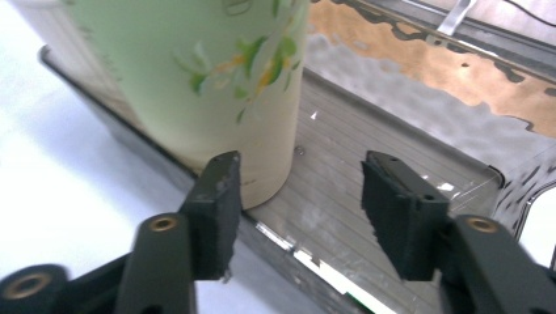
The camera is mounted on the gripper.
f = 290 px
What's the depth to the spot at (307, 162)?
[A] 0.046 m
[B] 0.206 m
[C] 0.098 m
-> [B] 0.206 m
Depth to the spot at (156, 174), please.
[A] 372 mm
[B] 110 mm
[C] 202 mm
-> [C] 202 mm
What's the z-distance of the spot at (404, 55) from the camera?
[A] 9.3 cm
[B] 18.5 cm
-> [B] 18.5 cm
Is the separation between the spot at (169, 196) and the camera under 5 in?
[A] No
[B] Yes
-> [A] No
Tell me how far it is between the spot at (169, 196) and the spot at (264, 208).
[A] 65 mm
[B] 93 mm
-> [A] 65 mm
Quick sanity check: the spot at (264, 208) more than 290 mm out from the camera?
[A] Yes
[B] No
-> [B] No
